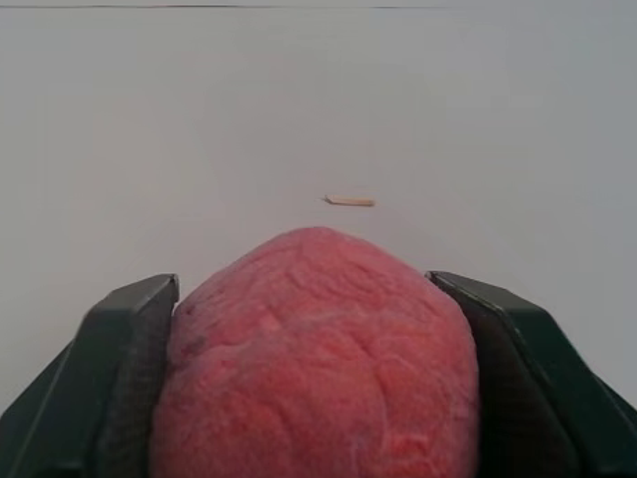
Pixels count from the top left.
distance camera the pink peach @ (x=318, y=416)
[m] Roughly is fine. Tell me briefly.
The pink peach @ (x=318, y=416) appears at a camera distance of 0.06 m.

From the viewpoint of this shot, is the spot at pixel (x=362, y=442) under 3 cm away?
Nope

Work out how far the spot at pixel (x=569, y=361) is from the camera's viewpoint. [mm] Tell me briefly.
The camera sees the spot at pixel (x=569, y=361) at a depth of 69 mm.

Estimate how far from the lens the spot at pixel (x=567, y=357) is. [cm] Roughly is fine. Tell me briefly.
Measured from the camera, the spot at pixel (x=567, y=357) is 7 cm away.

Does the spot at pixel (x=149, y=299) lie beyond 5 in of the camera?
Nope

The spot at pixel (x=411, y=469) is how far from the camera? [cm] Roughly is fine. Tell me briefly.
Looking through the camera, the spot at pixel (x=411, y=469) is about 6 cm away.

